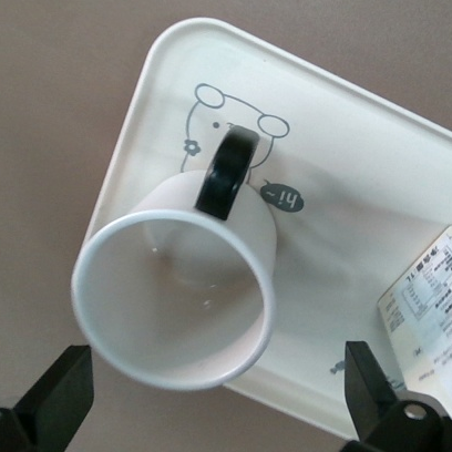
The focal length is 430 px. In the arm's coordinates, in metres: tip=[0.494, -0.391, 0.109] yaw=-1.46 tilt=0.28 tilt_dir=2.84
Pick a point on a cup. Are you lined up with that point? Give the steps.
Cup: pixel (176, 298)
Going straight down, the gripper lands at: (252, 228)
Gap right in the image ≈ -0.048 m
Gap up in the image ≈ -0.045 m
Image right, in the arm's axes = (cos(yaw), sin(yaw)) = (cos(-1.46), sin(-1.46)) = (0.111, -0.994)
Image up, in the arm's axes = (-sin(yaw), cos(yaw)) = (0.994, 0.111)
Move = gap right × image right + gap up × image up = -0.048 × (0.111, -0.994) + (-0.045) × (0.994, 0.111) = (-0.050, 0.043) m
Target = tip + move = (0.494, -0.391) + (-0.050, 0.043) = (0.444, -0.348) m
Length of the move = √((-0.050)² + 0.043²) = 0.066 m
Lined up (within 0.02 m)? 0.066 ≥ 0.02, so no
